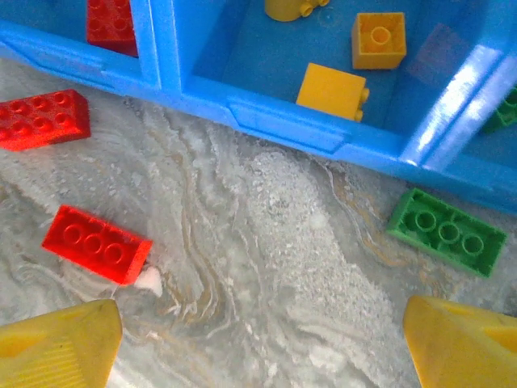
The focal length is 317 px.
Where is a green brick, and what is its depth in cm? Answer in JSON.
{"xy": [446, 231], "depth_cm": 20.5}
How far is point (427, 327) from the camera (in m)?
0.082
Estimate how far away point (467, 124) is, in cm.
14.5
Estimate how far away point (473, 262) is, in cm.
20.2
